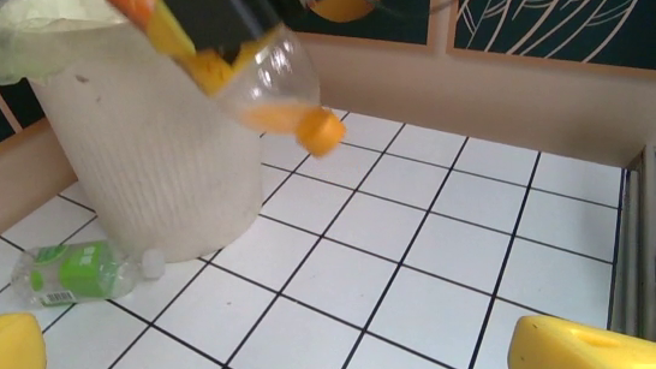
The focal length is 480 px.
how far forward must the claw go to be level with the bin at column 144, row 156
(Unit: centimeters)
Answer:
About 36 centimeters, forward only.
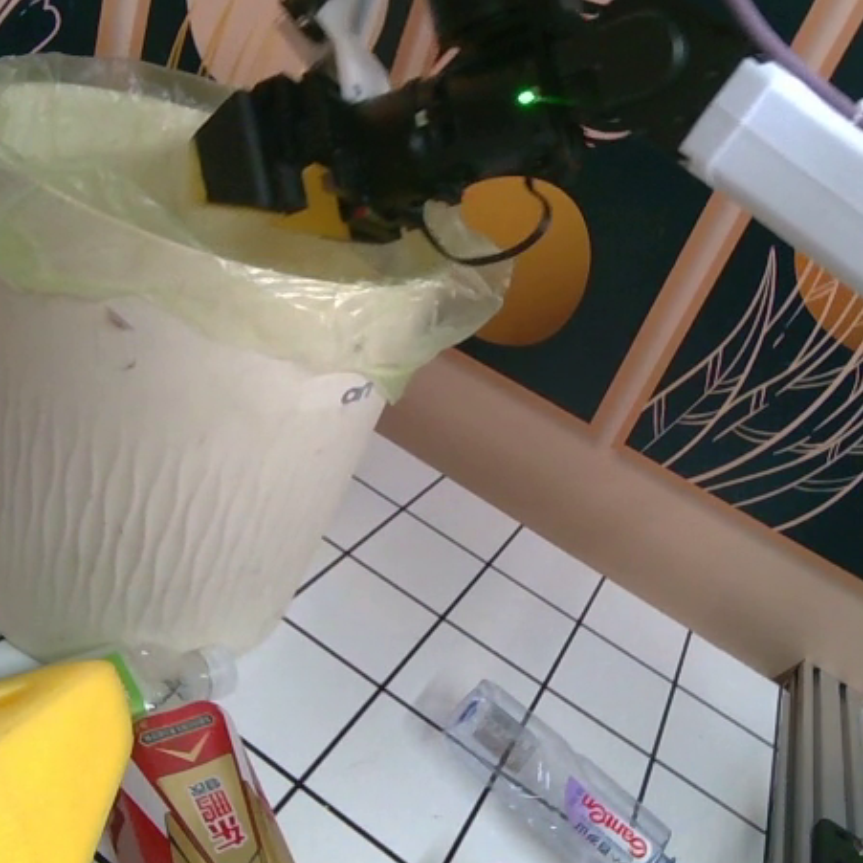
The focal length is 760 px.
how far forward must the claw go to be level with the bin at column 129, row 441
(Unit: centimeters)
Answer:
About 26 centimeters, forward only.
